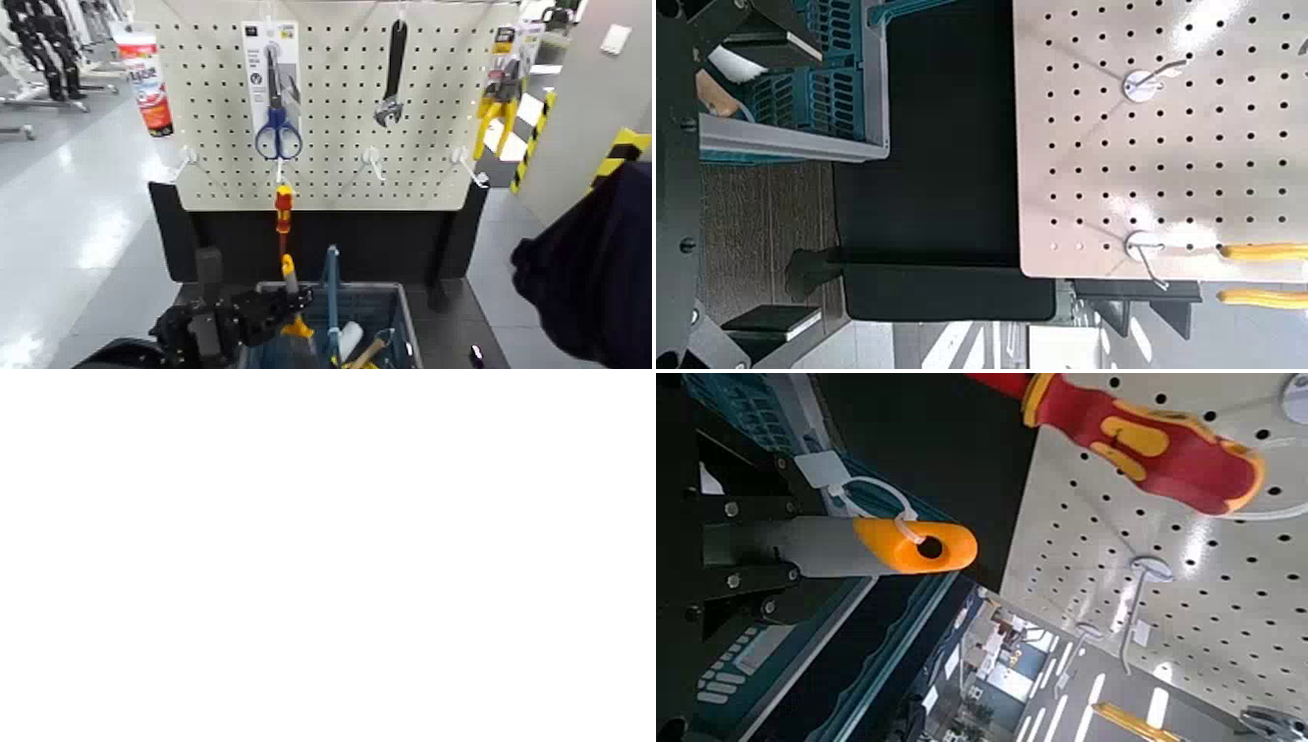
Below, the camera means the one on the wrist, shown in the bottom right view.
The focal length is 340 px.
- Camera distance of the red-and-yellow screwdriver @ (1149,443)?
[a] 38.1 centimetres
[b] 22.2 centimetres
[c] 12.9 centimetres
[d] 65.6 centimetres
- [c] 12.9 centimetres
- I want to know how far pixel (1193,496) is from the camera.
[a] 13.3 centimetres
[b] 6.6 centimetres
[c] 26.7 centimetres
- [a] 13.3 centimetres
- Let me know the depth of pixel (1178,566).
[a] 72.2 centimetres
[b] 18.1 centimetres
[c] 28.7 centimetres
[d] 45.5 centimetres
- [c] 28.7 centimetres
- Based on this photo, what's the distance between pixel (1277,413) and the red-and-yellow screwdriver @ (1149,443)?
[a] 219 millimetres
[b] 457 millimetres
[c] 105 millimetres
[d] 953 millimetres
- [c] 105 millimetres
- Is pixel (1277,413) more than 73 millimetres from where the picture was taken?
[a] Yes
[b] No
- [a] Yes
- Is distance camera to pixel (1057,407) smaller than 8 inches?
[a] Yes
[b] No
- [a] Yes
